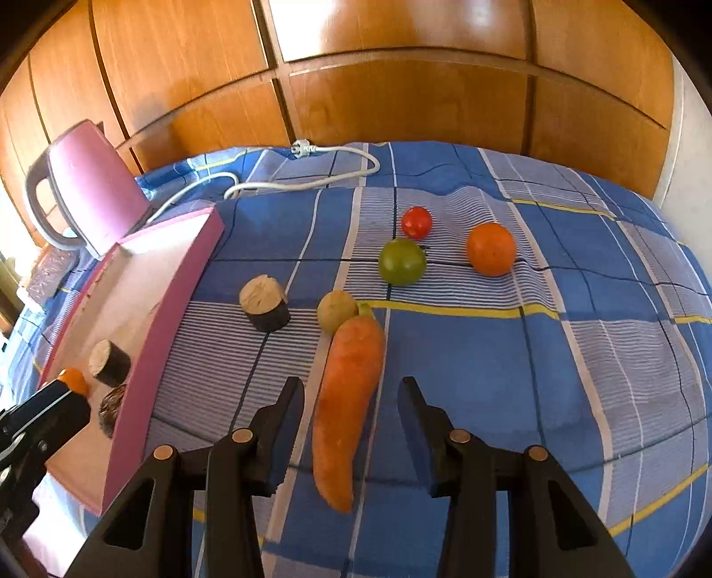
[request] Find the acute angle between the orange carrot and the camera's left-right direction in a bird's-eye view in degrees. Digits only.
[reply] 78
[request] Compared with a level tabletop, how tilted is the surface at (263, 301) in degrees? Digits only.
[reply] 12
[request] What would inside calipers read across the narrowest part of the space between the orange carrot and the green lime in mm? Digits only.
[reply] 30
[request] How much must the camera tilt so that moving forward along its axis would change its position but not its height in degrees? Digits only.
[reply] 46
